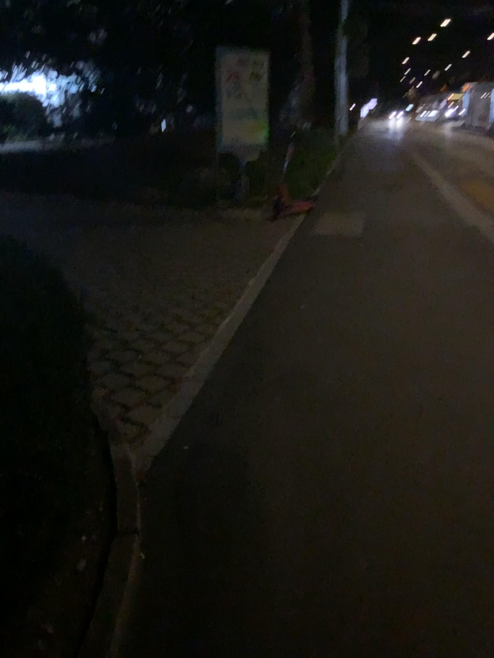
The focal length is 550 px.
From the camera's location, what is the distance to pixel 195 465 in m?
2.40

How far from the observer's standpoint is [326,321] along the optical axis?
4066 millimetres

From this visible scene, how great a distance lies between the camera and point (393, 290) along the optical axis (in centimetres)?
474

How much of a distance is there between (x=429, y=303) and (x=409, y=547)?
9.22ft

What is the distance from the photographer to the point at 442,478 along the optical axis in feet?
7.54

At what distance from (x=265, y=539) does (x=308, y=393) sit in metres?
1.15

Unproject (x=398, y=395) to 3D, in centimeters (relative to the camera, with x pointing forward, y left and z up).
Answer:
(297, -83, -40)

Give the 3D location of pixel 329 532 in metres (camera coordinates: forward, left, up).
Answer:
(2.00, -0.30, -0.77)

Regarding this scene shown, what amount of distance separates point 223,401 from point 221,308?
1.52m

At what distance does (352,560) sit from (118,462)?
1015 mm

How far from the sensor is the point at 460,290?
471 cm

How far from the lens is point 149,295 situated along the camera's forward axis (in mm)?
4613

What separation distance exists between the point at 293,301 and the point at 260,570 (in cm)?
290

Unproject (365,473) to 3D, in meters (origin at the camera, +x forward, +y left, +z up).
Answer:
(2.33, -0.51, -0.64)

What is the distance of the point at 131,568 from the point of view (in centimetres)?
171

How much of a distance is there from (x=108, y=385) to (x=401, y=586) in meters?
1.87

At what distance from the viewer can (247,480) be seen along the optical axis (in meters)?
2.28

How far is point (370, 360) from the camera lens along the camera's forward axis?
135 inches
